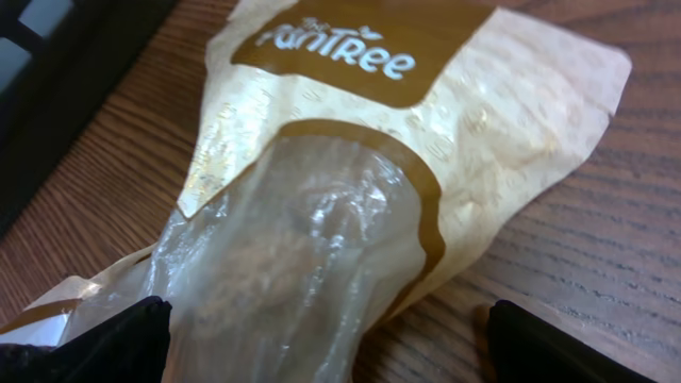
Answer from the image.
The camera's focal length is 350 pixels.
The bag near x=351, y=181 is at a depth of 3 inches.
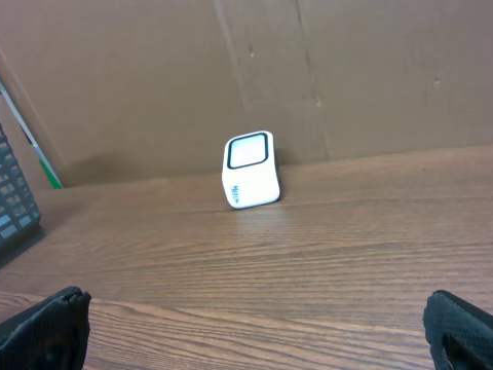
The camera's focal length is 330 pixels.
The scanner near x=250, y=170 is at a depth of 21 inches.
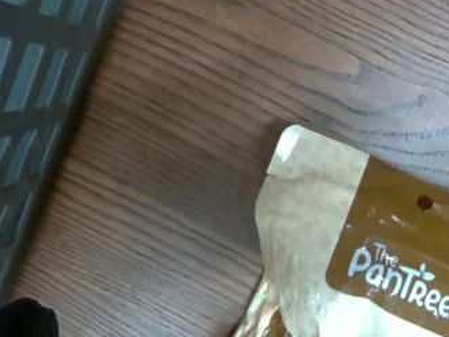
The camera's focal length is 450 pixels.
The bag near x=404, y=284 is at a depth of 8 inches.
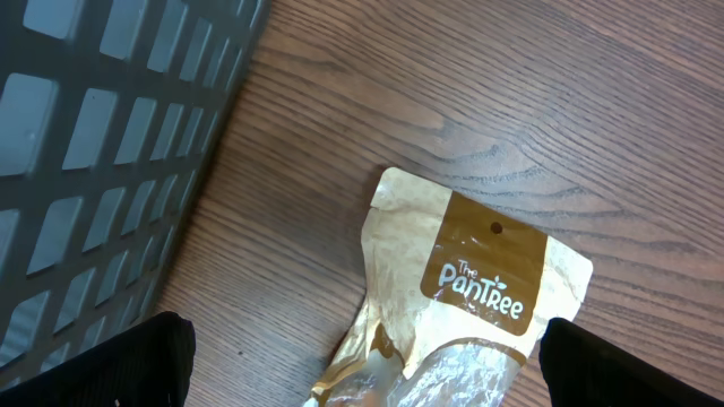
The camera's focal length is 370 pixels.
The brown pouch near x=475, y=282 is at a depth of 8 inches.
